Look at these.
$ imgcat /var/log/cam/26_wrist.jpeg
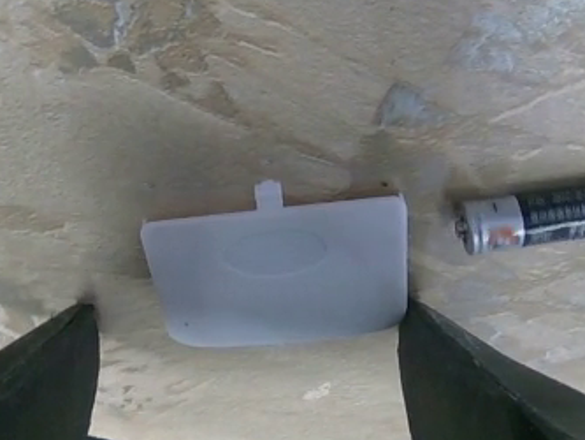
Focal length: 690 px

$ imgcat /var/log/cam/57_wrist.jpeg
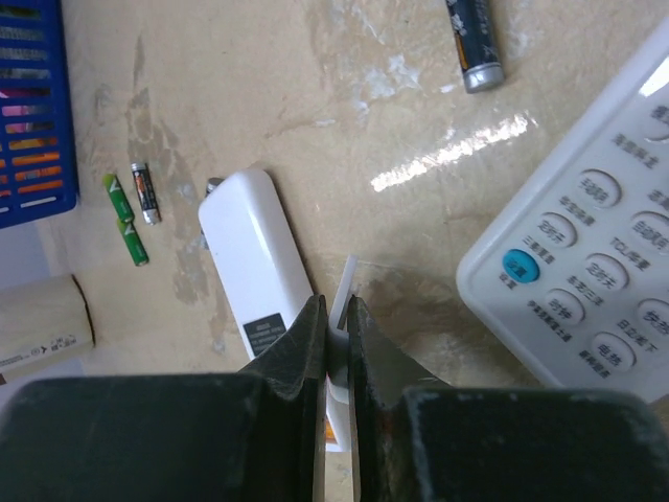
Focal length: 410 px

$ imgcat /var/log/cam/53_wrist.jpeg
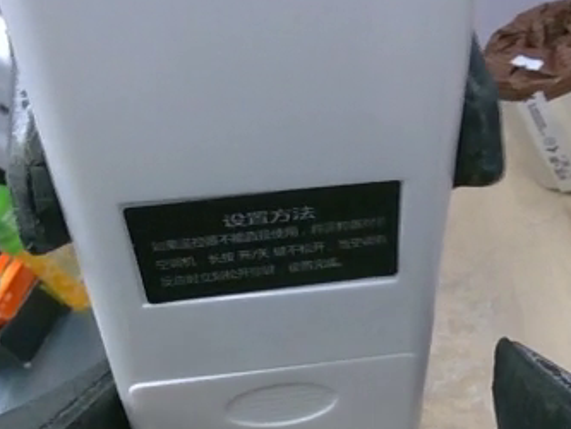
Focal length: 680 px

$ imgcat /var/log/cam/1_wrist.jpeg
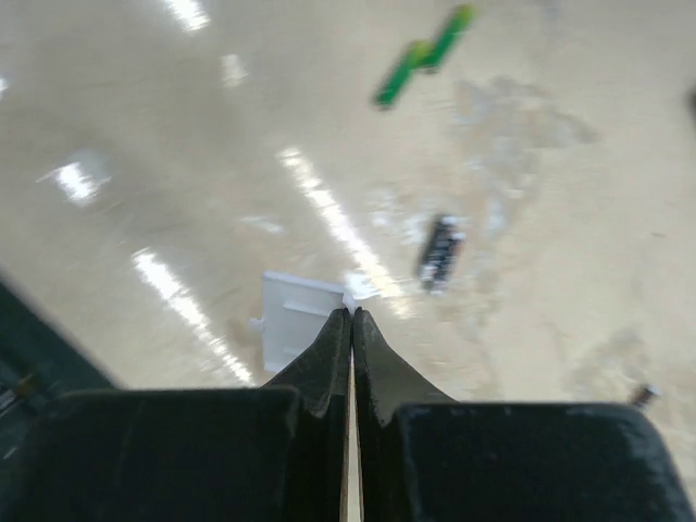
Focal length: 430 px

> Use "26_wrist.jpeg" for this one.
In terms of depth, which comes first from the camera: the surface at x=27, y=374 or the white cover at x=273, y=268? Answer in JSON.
{"answer": "surface at x=27, y=374"}
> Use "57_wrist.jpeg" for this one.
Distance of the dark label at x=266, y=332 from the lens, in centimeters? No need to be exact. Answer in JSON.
{"answer_cm": 19}
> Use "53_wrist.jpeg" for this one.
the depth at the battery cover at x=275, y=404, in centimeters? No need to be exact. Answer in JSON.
{"answer_cm": 11}
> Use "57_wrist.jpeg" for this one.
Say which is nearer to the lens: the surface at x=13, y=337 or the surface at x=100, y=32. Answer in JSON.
{"answer": "surface at x=100, y=32"}
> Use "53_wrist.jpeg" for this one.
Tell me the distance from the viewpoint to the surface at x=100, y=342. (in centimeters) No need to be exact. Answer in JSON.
{"answer_cm": 82}
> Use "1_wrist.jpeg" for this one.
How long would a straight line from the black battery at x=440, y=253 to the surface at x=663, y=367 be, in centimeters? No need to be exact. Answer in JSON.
{"answer_cm": 24}
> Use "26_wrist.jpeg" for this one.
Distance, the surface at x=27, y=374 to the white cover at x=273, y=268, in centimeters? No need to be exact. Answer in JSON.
{"answer_cm": 5}
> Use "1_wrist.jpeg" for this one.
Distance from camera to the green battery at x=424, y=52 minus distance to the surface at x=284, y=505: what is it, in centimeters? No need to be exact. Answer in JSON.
{"answer_cm": 21}
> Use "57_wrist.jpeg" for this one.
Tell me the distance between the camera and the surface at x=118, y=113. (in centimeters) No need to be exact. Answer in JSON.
{"answer_cm": 30}
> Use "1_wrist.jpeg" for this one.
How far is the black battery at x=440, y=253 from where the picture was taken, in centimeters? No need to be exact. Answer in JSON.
{"answer_cm": 27}
